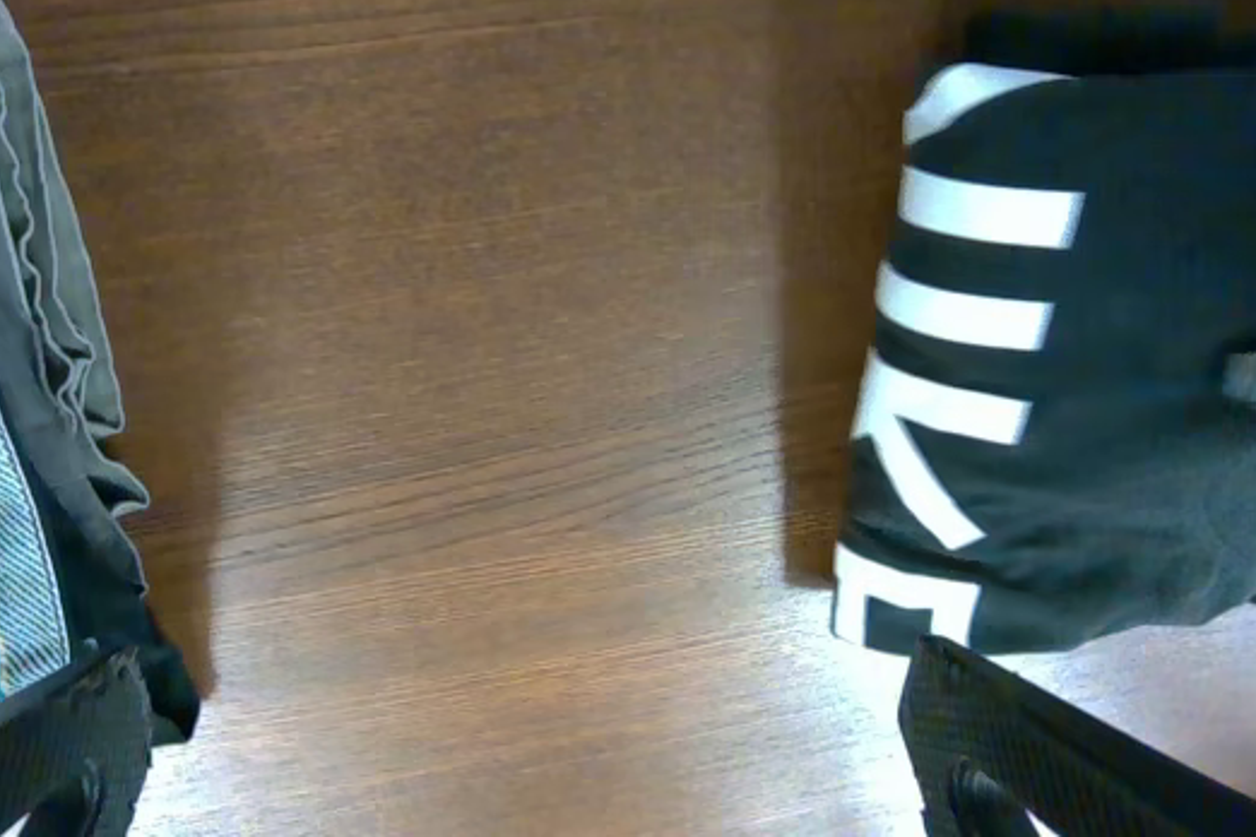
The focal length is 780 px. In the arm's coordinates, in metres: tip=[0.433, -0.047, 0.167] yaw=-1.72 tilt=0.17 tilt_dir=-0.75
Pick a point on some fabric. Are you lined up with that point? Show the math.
Fabric: at (1071, 513)
Where the gripper would land: (483, 340)
Gap right in the image ≈ 0.185 m
Gap up in the image ≈ -0.045 m
Image right, in the arm's axes = (cos(yaw), sin(yaw)) = (cos(-1.72), sin(-1.72)) = (-0.149, -0.989)
Image up, in the arm's axes = (-sin(yaw), cos(yaw)) = (0.989, -0.149)
Move = gap right × image right + gap up × image up = 0.185 × (-0.149, -0.989) + (-0.045) × (0.989, -0.149) = (-0.072, -0.176) m
Goal = tip + move = (0.433, -0.047) + (-0.072, -0.176) = (0.361, -0.223) m
Length of the move = √((-0.072)² + (-0.176)²) = 0.190 m
Lined up (within 0.02 m)? 0.190 ≥ 0.02, so no
